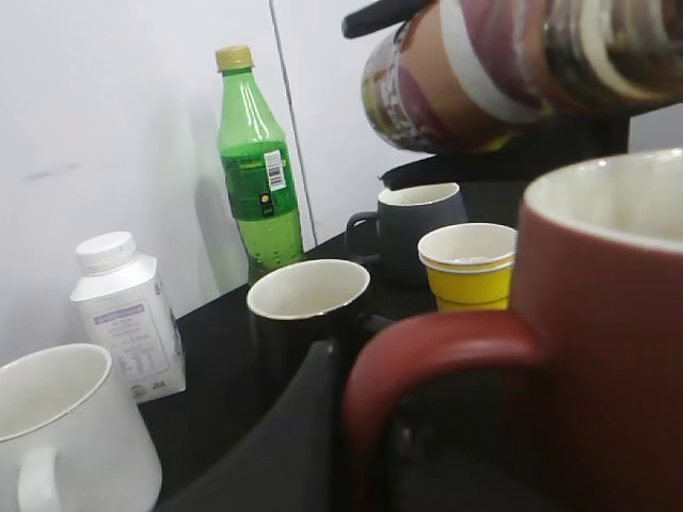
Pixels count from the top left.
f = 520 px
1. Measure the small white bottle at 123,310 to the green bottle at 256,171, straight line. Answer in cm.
15.7 cm
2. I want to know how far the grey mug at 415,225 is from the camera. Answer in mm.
465 mm
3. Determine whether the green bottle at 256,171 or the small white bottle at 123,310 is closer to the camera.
the small white bottle
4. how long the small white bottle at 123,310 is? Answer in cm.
12.5 cm
